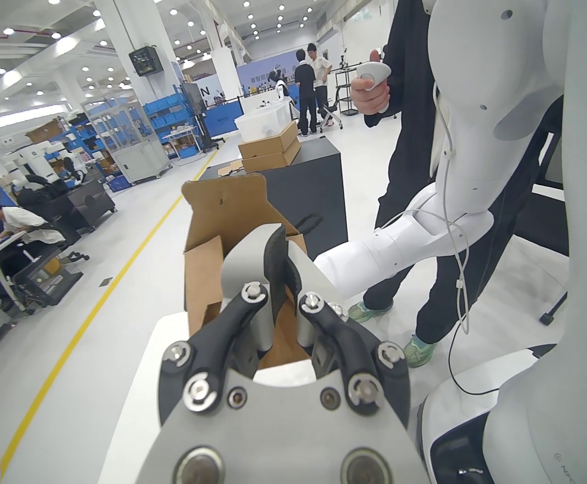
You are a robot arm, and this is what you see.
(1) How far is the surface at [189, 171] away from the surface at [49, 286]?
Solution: Close to 334 cm.
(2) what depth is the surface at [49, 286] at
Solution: 212 cm or so.
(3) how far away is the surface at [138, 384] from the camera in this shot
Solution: It's roughly 58 cm from the lens.
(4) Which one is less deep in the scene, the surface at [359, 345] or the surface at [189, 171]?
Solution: Should be the surface at [359, 345].
